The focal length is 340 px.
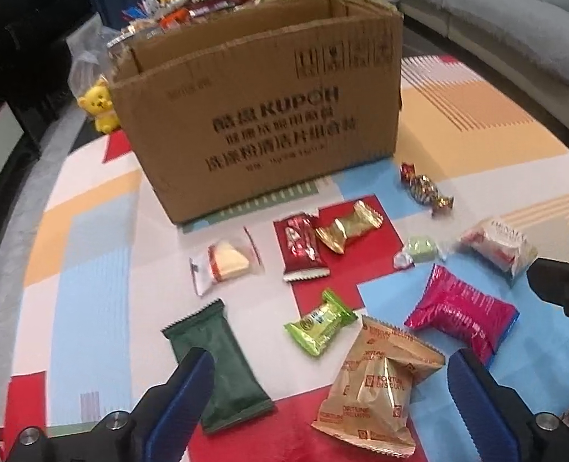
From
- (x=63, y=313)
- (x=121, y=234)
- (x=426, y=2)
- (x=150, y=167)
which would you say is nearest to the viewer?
(x=150, y=167)

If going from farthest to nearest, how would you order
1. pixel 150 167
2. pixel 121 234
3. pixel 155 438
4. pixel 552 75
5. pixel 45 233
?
pixel 552 75 > pixel 45 233 > pixel 121 234 > pixel 150 167 > pixel 155 438

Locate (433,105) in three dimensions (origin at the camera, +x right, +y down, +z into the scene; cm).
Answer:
(19.0, -16.9, 39.6)

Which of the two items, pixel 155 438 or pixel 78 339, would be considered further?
pixel 78 339

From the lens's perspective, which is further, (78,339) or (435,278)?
(78,339)

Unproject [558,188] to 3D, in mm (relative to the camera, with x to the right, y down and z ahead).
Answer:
(292, -54, 280)

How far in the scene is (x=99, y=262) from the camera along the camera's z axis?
0.319m

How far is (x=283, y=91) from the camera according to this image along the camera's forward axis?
0.246 m

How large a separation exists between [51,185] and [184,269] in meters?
1.370

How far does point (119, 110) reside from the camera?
0.713 feet

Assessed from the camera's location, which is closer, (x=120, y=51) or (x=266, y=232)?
(x=266, y=232)

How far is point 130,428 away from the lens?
0.070 metres

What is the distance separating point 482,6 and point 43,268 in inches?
53.41

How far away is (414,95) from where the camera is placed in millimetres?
417

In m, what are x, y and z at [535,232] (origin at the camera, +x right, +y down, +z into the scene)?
(0.228, -0.003, 0.251)

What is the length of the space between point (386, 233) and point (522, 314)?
0.132 meters

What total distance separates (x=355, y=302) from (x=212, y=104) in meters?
0.181

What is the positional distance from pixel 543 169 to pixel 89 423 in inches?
20.30

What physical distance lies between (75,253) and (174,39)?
0.254m

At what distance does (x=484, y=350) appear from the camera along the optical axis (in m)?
0.184

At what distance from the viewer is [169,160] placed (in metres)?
0.262

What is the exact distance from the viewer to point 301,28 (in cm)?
21.2

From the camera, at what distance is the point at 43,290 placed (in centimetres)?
31.3
